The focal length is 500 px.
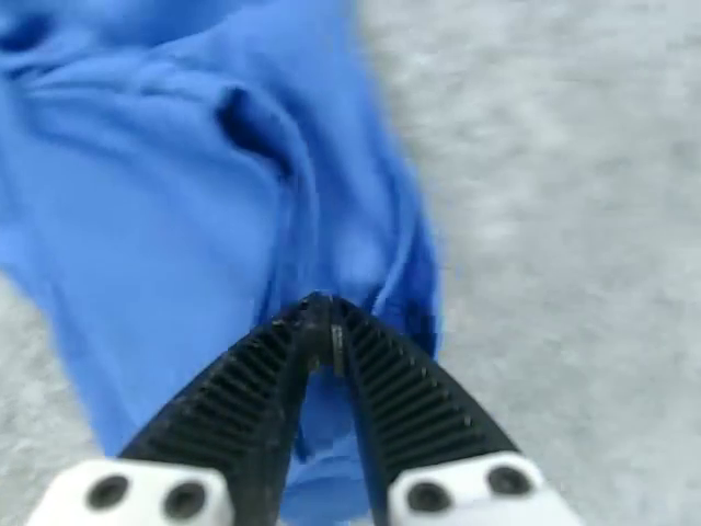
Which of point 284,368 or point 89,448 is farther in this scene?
point 89,448

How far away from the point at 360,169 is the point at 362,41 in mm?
32

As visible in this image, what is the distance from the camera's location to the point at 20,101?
12.2cm

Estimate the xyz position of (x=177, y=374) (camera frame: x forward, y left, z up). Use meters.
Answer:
(0.146, 0.049, -0.035)

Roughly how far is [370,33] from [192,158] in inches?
2.21

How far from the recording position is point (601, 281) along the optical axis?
0.559ft

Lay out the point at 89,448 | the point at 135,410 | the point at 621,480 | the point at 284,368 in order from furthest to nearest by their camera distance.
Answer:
the point at 621,480, the point at 89,448, the point at 135,410, the point at 284,368

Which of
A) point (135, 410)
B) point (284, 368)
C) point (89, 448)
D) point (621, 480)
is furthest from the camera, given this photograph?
point (621, 480)

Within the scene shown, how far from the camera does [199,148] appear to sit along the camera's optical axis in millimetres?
128

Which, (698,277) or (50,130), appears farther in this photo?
(698,277)

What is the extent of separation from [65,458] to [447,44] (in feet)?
0.596

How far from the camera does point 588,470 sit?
0.698 ft

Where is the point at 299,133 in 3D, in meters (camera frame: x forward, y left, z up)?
(0.131, 0.012, 0.032)

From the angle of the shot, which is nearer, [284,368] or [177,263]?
[284,368]

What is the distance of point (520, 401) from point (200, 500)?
0.479ft

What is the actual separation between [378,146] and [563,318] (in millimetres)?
94

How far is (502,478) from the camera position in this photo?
77mm

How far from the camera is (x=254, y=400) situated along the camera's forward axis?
0.311 ft

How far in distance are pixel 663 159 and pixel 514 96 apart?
0.055 m

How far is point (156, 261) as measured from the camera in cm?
13.8

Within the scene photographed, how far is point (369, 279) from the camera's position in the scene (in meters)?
0.144

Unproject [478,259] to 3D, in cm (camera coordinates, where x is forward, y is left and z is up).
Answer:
(16.0, -4.3, -0.1)

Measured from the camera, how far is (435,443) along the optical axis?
3.35 inches
